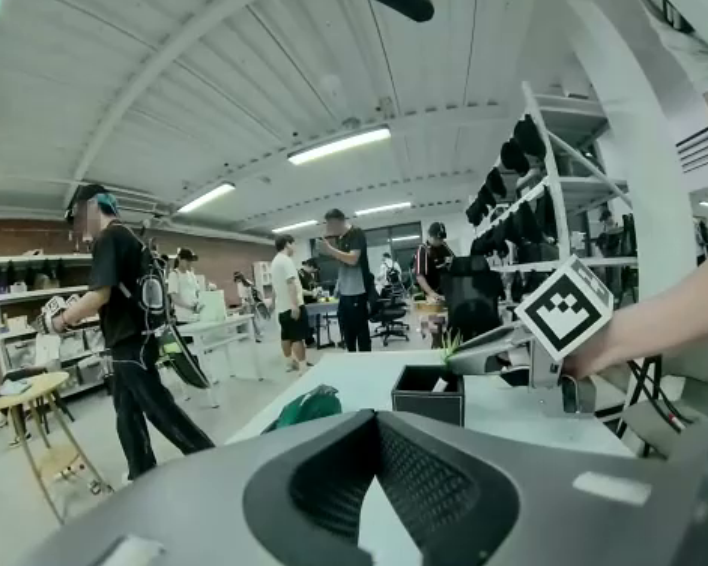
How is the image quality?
Slightly soft, with fisheye distortion
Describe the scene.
A wide-angle view from a gripper shows a busy indoor workspace with several people standing or working among tables and shelves. A light-coloured table in front holds a dark open box and a green item, and an arm reaches in from the right beside a cube with a black and white marker. Long ceiling lights hang overhead.
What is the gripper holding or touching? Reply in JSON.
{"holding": null, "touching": null}
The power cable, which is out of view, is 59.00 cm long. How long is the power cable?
59.00 cm
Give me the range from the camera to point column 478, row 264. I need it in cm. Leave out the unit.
177
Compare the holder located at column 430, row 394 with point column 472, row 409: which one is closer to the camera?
holder located at column 430, row 394
